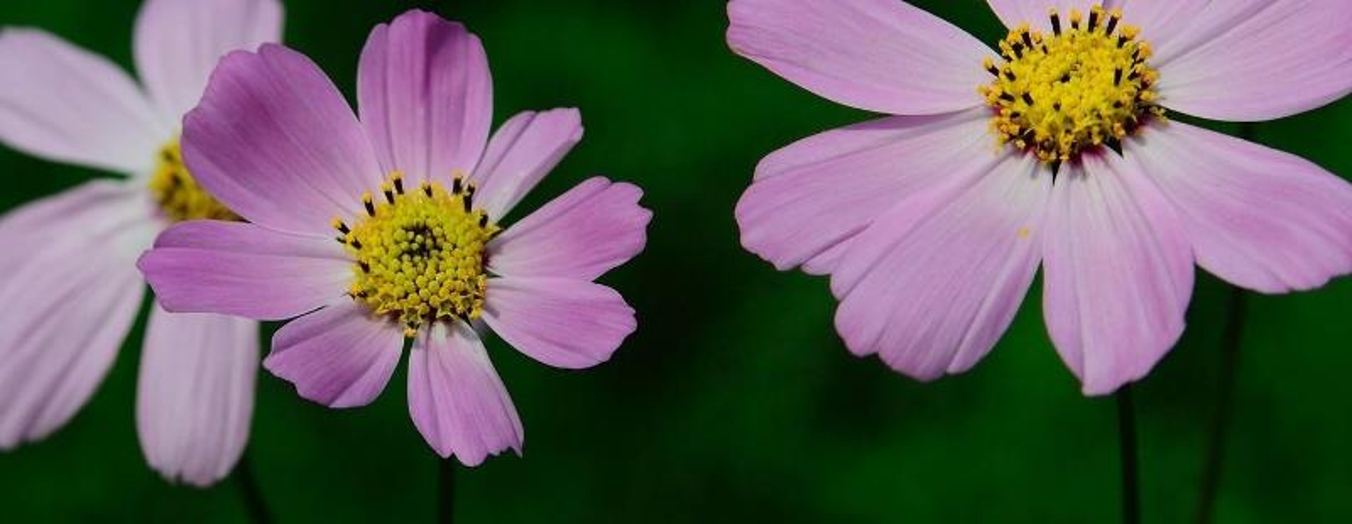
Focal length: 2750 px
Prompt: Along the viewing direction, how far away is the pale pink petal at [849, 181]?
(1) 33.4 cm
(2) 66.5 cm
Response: 1

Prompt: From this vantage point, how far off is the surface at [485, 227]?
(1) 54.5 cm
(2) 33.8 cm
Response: 2

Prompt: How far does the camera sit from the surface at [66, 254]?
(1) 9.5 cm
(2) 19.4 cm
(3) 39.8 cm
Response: 3

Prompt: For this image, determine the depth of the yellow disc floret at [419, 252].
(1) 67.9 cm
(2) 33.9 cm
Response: 2

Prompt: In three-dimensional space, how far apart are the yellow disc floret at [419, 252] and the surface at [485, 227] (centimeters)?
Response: 0.9 cm

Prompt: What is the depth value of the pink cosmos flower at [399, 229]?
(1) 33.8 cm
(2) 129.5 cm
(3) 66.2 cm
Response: 1

